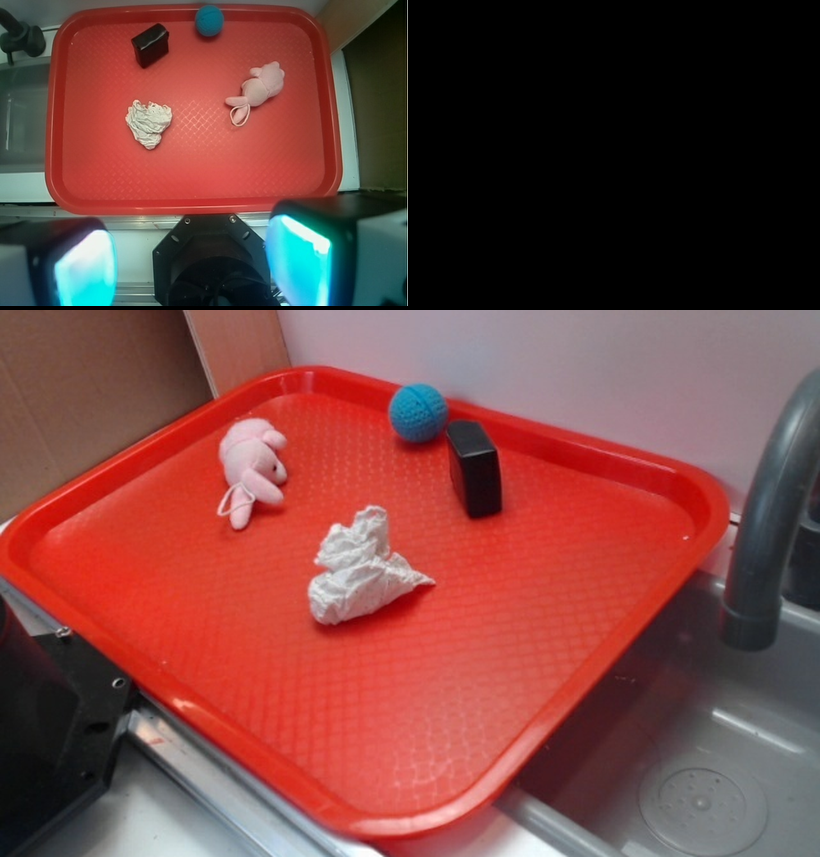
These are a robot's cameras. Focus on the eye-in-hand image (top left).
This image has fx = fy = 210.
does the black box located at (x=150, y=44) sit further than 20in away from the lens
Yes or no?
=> no
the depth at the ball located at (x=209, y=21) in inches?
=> 11.0in
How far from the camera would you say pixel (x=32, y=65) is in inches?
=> 11.9in
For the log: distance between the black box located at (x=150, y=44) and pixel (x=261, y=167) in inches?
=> 8.8in
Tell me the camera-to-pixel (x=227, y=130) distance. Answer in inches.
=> 11.8in
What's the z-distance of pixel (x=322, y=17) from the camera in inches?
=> 11.9in
